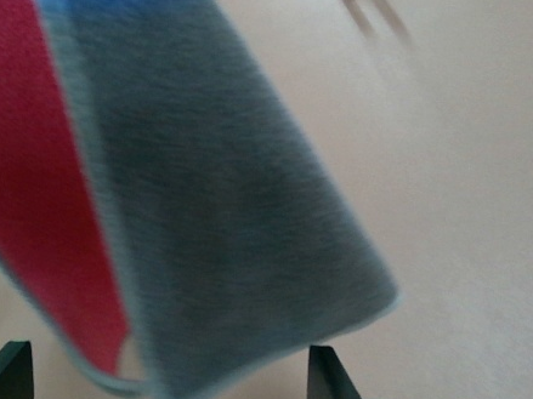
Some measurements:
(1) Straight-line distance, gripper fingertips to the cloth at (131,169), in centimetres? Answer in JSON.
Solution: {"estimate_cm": 7.9}
